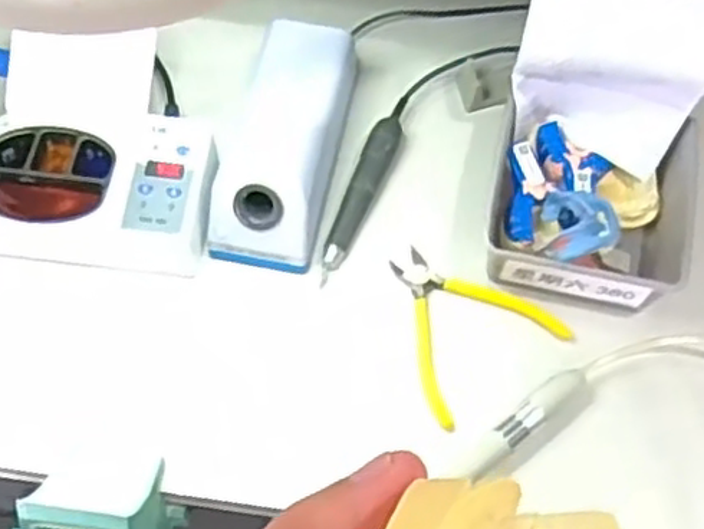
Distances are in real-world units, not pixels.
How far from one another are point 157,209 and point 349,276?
6.48 inches

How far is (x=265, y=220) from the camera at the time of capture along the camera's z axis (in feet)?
2.263

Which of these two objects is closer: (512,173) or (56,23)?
(56,23)

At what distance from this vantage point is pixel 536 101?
0.759m

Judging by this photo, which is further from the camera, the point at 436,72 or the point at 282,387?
the point at 436,72

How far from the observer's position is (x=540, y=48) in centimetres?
70.2

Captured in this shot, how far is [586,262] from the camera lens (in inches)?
27.80

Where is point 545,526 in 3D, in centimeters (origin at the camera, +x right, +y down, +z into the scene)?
(3.0, 4.1, 13.8)

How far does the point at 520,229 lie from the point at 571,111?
4.76 inches

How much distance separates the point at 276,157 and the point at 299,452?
0.234 metres

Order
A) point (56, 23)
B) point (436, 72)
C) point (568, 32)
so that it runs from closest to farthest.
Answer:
point (56, 23), point (568, 32), point (436, 72)

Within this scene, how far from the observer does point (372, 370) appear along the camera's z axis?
2.291ft

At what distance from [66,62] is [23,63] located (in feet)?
0.121

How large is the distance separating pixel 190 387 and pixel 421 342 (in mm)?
186

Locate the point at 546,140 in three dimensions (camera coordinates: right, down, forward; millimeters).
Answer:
(167, -107, 762)

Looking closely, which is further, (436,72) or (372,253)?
(436,72)

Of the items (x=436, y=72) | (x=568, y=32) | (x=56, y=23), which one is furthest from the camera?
(x=436, y=72)

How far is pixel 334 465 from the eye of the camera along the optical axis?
2.189 ft

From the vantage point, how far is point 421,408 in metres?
0.679

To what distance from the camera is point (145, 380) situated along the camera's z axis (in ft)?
2.247

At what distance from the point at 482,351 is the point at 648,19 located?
0.936 feet

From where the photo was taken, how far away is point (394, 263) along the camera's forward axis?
728 mm

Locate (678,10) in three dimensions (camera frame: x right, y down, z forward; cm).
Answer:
(24.8, -19.3, 67.9)
